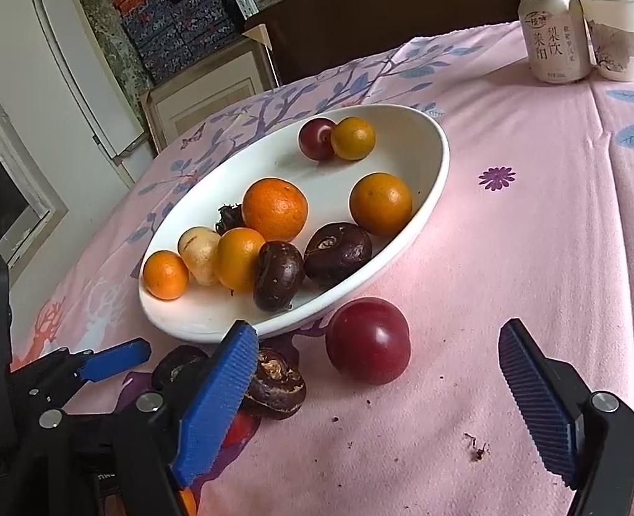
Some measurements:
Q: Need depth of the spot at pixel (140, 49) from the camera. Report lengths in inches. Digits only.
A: 53.2
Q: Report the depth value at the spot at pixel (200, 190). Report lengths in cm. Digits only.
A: 36.0
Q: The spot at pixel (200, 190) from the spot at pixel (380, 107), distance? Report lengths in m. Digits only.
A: 0.188
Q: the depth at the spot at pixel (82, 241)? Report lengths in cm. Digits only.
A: 123.5
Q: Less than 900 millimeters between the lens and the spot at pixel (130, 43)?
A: No.
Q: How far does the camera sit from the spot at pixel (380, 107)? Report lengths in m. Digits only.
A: 0.310
